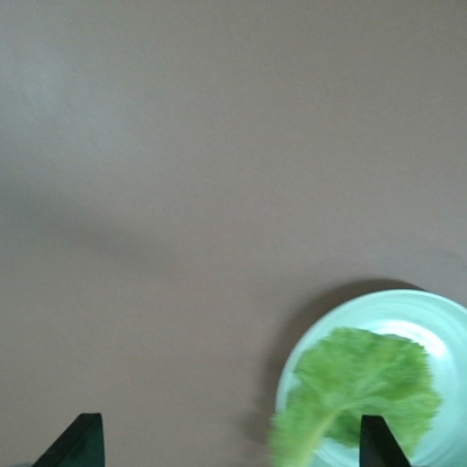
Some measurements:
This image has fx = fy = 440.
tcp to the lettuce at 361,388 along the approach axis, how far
0.204 metres ahead.

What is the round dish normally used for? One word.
Serving

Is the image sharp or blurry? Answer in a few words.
Somewhat blurry

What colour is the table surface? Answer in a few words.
Greyish brown

